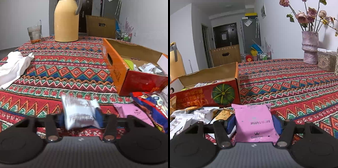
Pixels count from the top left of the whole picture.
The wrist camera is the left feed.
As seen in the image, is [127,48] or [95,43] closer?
[127,48]

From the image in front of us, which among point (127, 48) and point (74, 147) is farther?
point (127, 48)

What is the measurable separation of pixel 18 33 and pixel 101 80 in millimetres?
3257

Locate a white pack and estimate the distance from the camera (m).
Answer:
(78, 113), 0.128 m

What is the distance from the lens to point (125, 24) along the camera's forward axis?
200.9 centimetres

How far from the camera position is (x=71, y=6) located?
377 millimetres

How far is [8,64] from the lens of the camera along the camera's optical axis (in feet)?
0.796

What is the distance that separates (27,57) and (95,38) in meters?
0.471

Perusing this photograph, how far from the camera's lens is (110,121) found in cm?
8.7

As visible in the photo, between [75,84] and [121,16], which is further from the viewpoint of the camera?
[121,16]

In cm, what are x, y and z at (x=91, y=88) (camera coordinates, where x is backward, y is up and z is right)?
(-22.4, -1.1, 1.8)

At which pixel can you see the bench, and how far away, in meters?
(57, 72), 0.268 meters

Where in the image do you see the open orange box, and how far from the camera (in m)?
[117, 68], 0.219 m

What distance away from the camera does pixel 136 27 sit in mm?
1539

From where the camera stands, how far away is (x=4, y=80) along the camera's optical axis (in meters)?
0.205

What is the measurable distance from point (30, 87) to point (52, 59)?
0.154 meters

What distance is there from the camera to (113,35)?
43.90 inches

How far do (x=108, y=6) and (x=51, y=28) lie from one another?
186.3 cm

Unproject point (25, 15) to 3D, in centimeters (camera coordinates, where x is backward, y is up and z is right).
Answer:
(-186.1, 200.5, -167.9)

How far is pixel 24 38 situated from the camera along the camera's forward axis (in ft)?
7.656
